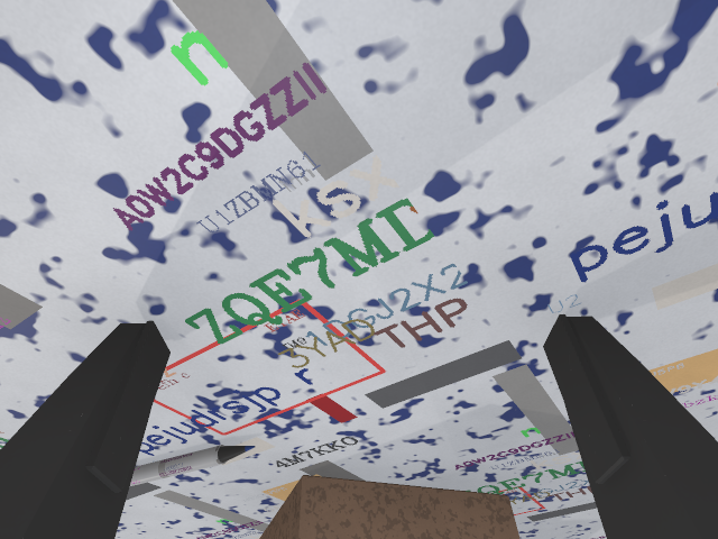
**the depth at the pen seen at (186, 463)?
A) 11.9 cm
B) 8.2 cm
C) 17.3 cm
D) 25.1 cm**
C

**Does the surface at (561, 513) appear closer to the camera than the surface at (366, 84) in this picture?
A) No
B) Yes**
A

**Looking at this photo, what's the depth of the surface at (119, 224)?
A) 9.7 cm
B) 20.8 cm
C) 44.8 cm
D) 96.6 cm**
A

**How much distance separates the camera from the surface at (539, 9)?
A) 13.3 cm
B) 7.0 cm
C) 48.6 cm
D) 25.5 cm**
B

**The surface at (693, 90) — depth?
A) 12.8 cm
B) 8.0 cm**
B

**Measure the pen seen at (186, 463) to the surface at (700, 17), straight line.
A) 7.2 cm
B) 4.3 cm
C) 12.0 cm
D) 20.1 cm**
D

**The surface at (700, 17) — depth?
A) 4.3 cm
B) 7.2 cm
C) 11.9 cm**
B

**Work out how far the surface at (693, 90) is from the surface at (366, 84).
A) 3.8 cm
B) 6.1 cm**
B

